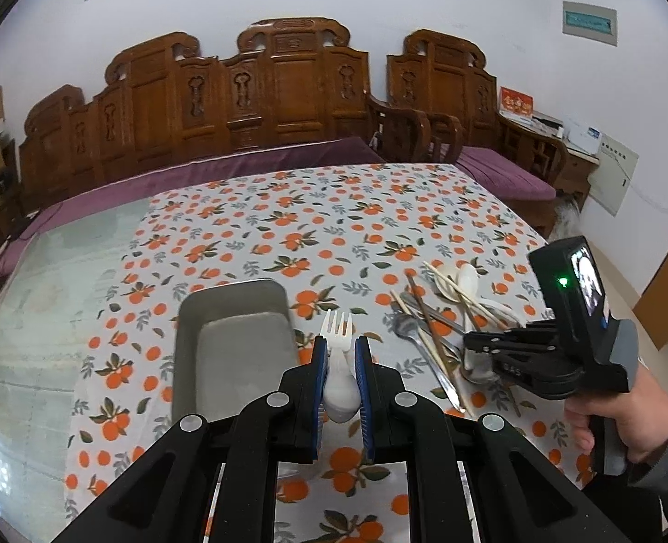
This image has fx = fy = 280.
Compute the depth of point (289, 135) in camera coordinates. Report lengths in cm. A rough figure will do.
Around 119 cm.
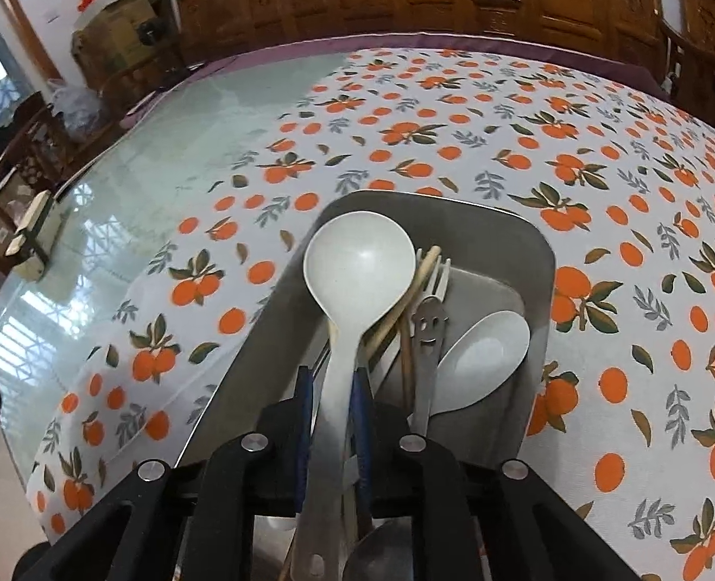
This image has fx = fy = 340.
Compute the depth of point (276, 423) in camera coordinates. Report lengths in cm. A rough figure will do.
Around 9 cm.
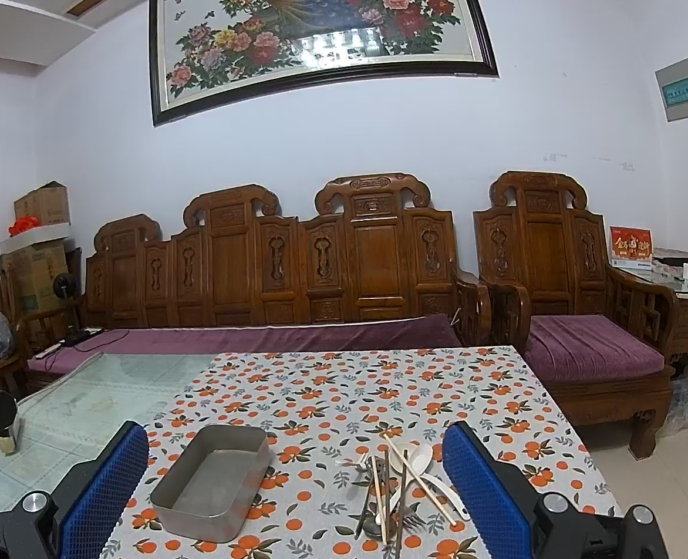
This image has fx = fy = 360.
Compute the depth of point (159, 249) in camera coordinates. Report lengths in cm. A rough figure will do.
Around 179 cm.
